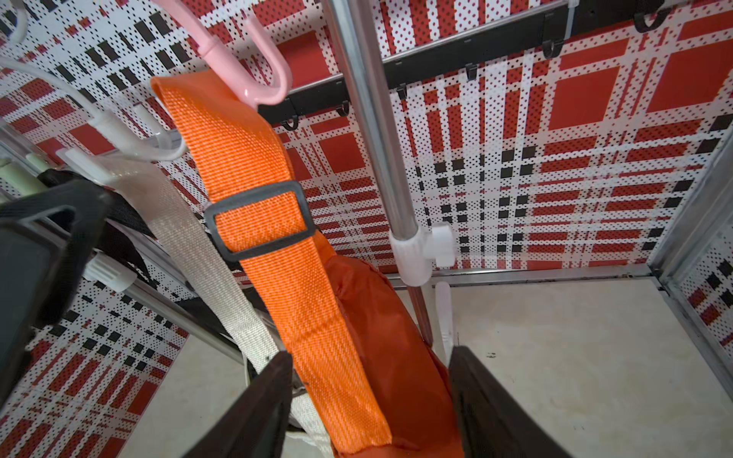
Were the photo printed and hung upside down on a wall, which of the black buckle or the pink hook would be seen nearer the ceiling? The black buckle.
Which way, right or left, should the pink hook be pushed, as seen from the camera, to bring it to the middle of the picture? Right.
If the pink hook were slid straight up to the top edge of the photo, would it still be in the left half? Yes.
